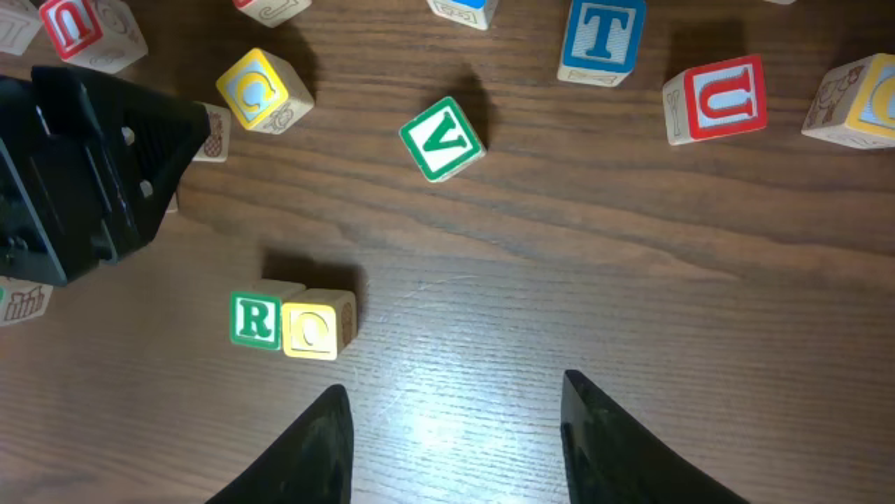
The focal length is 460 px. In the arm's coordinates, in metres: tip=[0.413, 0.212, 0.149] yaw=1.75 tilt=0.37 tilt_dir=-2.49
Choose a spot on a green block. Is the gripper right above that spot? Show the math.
Green block: pixel (445, 147)
Where the gripper would land: (493, 285)
Gap right in the image ≈ -0.022 m
Gap up in the image ≈ 0.070 m
Image right, in the arm's axes = (cos(yaw), sin(yaw)) = (cos(1.75), sin(1.75)) = (-0.178, 0.984)
Image up, in the arm's axes = (-sin(yaw), cos(yaw)) = (-0.984, -0.178)
Move = gap right × image right + gap up × image up = -0.022 × (-0.178, 0.984) + 0.070 × (-0.984, -0.178) = (-0.065, -0.034) m
Goal = tip + move = (0.413, 0.212) + (-0.065, -0.034) = (0.348, 0.178) m
Length of the move = √((-0.065)² + (-0.034)²) = 0.073 m
Lined up (within 0.02 m)? 0.073 ≥ 0.02, so no
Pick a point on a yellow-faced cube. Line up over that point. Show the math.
Yellow-faced cube: pixel (262, 88)
Where the gripper would land: (493, 285)
Gap right in the image ≈ -0.113 m
Gap up in the image ≈ 0.100 m
Image right, in the arm's axes = (cos(yaw), sin(yaw)) = (cos(1.75), sin(1.75)) = (-0.178, 0.984)
Image up, in the arm's axes = (-sin(yaw), cos(yaw)) = (-0.984, -0.178)
Move = gap right × image right + gap up × image up = -0.113 × (-0.178, 0.984) + 0.100 × (-0.984, -0.178) = (-0.078, -0.129) m
Goal = tip + move = (0.413, 0.212) + (-0.078, -0.129) = (0.335, 0.083) m
Length of the move = √((-0.078)² + (-0.129)²) = 0.151 m
Lined up before the move (within 0.02 m)? 0.151 ≥ 0.02, so no
